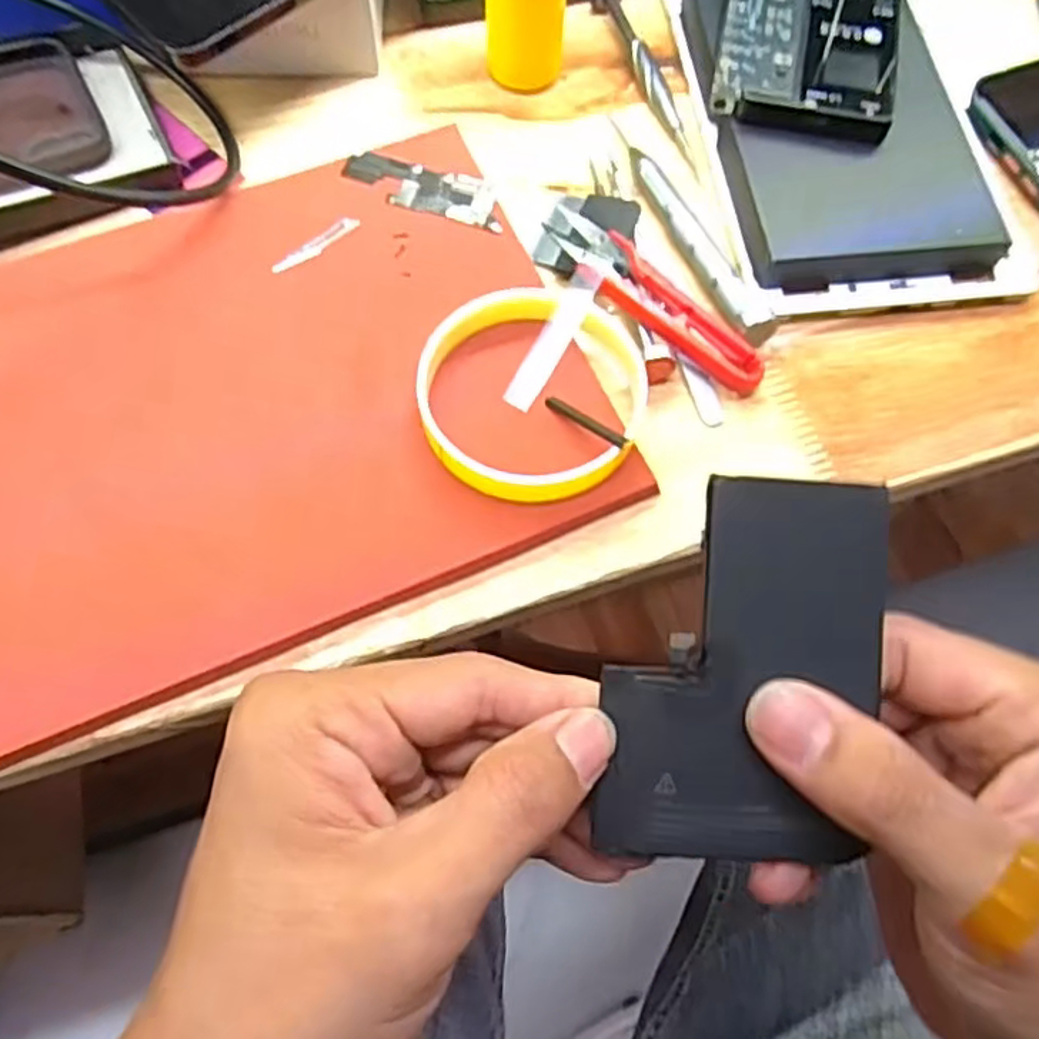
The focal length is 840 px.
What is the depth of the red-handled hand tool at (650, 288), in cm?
32.9
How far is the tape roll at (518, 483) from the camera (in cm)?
30.8
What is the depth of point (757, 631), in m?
0.198
